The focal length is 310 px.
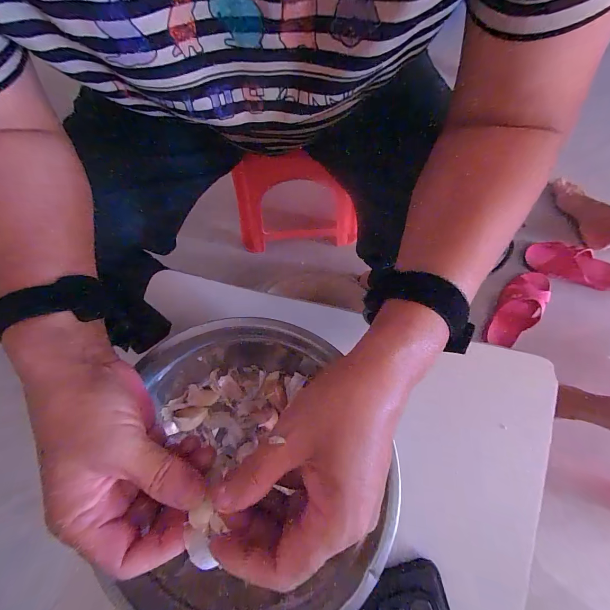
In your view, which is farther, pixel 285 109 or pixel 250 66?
pixel 285 109

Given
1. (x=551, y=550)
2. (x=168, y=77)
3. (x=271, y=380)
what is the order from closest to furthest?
(x=168, y=77), (x=271, y=380), (x=551, y=550)

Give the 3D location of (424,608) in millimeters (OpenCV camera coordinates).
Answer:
(95, 240, 249)

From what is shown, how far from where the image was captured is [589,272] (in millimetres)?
767

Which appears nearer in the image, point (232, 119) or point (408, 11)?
point (408, 11)

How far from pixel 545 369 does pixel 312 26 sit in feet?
1.144

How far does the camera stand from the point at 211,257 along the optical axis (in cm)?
84.7

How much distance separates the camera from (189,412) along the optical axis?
0.934ft

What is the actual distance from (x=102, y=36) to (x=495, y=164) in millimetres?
256

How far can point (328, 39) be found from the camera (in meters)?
0.199

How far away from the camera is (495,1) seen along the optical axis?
0.165m

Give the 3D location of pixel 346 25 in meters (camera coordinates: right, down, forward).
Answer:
(0.025, -0.167, 0.188)

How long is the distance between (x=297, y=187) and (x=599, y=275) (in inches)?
29.68

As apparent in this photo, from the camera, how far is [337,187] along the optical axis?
0.630m

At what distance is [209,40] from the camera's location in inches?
8.32

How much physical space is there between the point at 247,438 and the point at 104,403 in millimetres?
147

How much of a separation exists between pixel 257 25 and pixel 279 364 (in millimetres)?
257

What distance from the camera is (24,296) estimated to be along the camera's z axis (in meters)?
0.195

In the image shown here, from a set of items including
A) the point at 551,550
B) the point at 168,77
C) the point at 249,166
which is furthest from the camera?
the point at 551,550

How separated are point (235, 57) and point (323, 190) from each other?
1.416 ft

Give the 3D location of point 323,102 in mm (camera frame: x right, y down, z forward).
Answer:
(13, -147, 229)

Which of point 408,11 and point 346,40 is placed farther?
point 346,40

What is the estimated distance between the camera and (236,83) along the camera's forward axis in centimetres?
23.3
